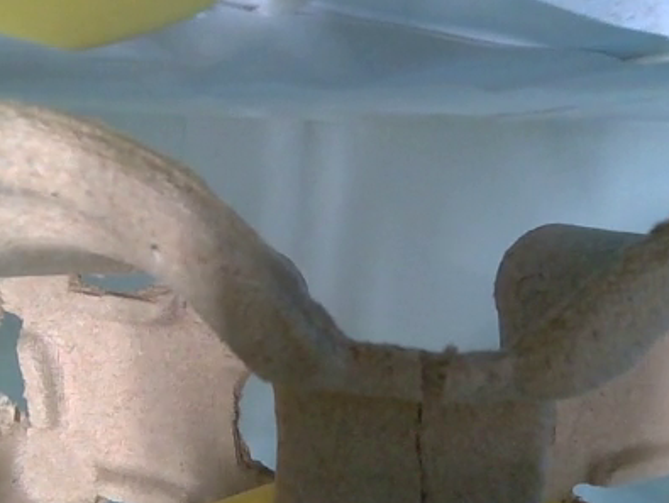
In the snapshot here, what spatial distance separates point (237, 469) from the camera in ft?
0.320

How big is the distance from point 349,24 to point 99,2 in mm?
232

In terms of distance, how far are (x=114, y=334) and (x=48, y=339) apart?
11 millimetres

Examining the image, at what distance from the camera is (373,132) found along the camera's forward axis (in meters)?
0.258

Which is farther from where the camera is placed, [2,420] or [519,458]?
[2,420]

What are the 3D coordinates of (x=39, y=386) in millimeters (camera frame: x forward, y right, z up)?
(104, -45, -21)

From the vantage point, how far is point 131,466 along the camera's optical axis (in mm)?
105

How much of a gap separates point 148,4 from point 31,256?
0.032m

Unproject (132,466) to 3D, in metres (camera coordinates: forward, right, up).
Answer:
(0.105, -0.032, -0.034)

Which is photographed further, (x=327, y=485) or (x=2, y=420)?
(x=2, y=420)

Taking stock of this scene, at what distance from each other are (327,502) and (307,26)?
24.3 centimetres

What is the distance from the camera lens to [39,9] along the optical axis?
0.180 feet

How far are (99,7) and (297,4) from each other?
23.0 cm

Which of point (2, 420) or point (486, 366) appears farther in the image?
point (2, 420)

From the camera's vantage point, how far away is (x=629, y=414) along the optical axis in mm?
96

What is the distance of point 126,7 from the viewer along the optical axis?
0.059m

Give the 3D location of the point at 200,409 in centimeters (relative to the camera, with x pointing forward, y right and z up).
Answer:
(9.7, -1.9, -2.3)

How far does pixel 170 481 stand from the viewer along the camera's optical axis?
10.3 centimetres

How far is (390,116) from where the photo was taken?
25.8cm

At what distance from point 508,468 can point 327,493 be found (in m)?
0.016

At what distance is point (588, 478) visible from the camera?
95 mm
